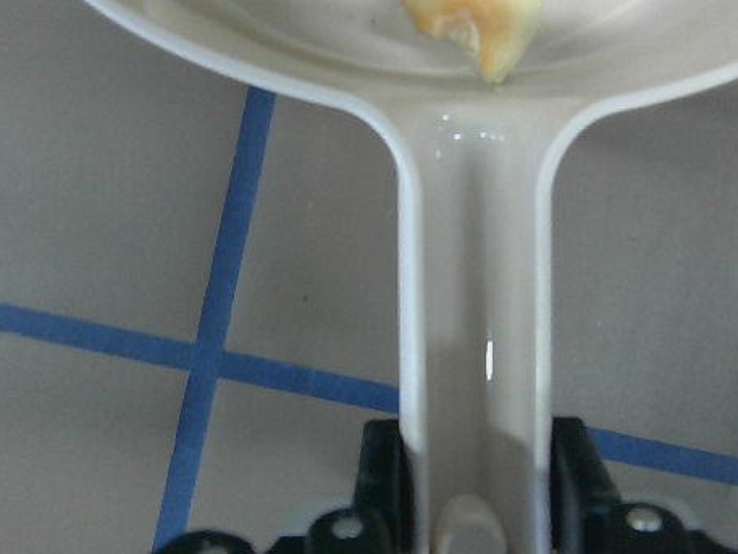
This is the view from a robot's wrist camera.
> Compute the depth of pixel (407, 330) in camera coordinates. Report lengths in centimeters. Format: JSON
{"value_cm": 14.8}
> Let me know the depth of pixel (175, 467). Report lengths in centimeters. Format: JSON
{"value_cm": 26.6}
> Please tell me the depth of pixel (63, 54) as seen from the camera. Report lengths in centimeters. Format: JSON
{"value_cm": 26.8}
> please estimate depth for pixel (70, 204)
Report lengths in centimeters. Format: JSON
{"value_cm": 26.8}
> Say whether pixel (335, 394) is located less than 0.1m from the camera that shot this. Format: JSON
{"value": false}
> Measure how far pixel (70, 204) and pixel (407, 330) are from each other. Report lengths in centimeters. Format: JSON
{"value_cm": 16.7}
